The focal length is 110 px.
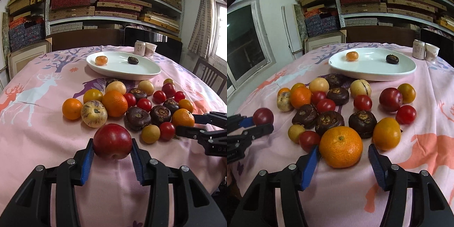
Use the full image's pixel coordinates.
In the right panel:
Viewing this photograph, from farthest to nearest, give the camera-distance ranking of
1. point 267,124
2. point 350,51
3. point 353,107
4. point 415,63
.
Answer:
1. point 350,51
2. point 415,63
3. point 353,107
4. point 267,124

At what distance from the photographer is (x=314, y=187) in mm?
96

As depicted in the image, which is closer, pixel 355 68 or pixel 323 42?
pixel 355 68

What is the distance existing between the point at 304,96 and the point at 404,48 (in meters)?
0.61

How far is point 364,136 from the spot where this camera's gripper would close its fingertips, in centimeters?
3.0

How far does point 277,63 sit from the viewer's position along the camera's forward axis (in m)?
1.12

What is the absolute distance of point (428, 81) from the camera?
0.698 feet

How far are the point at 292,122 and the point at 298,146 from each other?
0.133 ft

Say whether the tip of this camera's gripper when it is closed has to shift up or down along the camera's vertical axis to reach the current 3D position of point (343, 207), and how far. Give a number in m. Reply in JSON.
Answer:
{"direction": "down", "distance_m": 0.047}

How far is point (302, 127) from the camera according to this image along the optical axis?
15.0 cm

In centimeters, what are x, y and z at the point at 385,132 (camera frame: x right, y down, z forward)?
(4.9, 2.0, 10.9)

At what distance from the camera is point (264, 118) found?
5.52 inches

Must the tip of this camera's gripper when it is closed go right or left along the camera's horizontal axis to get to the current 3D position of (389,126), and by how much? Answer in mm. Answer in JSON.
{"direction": "right", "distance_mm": 49}

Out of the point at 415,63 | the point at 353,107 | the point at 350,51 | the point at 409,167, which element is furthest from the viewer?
the point at 350,51

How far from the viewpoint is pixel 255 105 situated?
10.25 inches

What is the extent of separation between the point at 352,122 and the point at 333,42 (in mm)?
1379

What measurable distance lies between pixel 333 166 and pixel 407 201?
0.295ft

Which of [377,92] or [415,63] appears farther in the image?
[415,63]

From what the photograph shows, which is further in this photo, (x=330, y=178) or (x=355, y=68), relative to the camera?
(x=355, y=68)

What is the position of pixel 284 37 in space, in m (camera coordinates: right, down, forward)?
(-0.768, -1.050, 1.051)

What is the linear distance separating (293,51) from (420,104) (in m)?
1.65

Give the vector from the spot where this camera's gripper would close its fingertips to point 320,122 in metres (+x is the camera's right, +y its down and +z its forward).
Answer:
(-0.033, -0.031, 0.020)

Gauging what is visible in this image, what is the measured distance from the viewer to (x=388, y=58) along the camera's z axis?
0.951 ft

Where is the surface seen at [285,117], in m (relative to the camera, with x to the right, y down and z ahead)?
(-0.111, 0.008, 0.198)

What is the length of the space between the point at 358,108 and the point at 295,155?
11.6 centimetres

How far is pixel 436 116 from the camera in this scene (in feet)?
0.43

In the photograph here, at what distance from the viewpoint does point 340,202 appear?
0.08m
